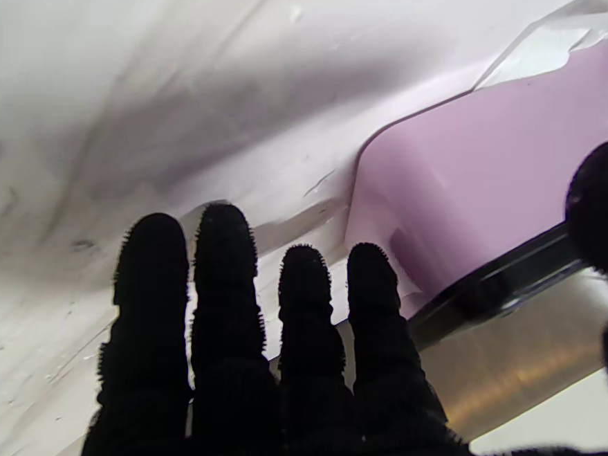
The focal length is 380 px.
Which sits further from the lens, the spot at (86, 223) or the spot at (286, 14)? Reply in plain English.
It would be the spot at (86, 223).

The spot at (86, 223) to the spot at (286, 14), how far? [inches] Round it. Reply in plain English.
roughly 3 in

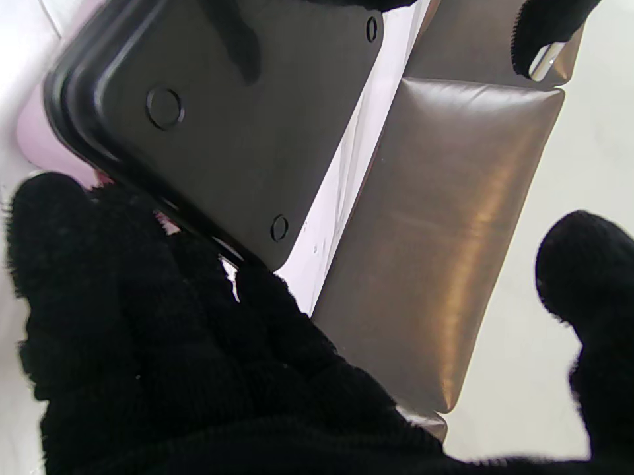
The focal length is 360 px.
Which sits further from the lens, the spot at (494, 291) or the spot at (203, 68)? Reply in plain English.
It would be the spot at (494, 291).

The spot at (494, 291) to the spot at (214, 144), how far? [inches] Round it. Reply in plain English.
roughly 14 in

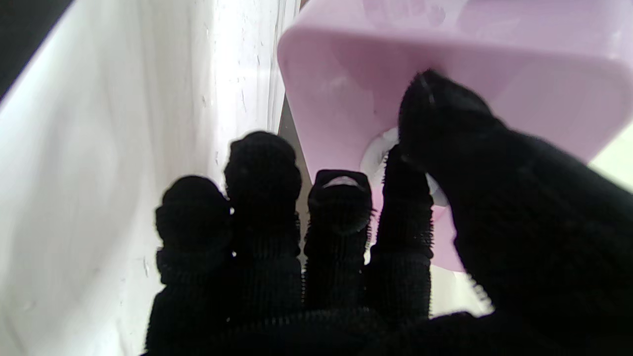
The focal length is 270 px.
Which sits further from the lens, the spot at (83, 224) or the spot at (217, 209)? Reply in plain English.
It would be the spot at (83, 224).

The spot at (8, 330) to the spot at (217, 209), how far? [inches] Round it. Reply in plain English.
roughly 4 in

